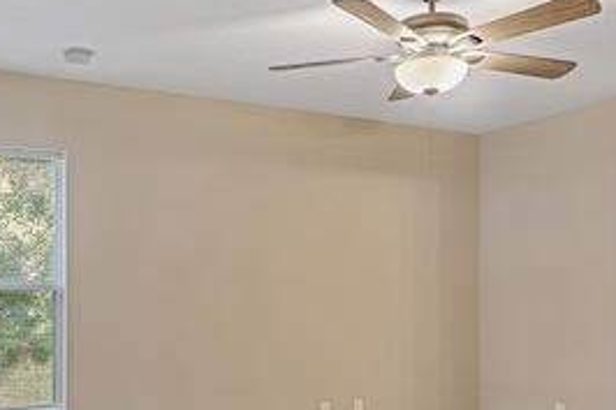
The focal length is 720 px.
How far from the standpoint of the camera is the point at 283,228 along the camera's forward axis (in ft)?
16.5

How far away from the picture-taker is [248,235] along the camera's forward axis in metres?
4.88

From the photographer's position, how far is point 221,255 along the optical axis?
4.74 meters

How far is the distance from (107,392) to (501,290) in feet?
10.3

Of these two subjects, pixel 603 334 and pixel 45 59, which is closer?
pixel 45 59

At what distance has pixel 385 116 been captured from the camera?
5.46 metres

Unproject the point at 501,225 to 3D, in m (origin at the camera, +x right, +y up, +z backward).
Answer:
(1.51, -0.19, -5.78)

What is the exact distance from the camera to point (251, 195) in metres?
4.92

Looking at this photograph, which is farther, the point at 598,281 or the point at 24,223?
the point at 598,281

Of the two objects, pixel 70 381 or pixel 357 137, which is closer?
pixel 70 381

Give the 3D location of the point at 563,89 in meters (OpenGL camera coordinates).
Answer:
(1.59, 0.70, -4.75)

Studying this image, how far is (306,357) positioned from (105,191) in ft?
5.91

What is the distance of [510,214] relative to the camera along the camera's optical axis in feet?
18.7

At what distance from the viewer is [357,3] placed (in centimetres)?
259

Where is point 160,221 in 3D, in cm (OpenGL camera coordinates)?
(-94, -11, -455)

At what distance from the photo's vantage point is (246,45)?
12.6 ft

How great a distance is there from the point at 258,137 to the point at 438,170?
1606 mm

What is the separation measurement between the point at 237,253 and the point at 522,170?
91.9 inches

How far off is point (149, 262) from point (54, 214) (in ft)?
2.10

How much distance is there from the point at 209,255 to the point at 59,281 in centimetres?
98

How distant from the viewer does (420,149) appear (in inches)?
227
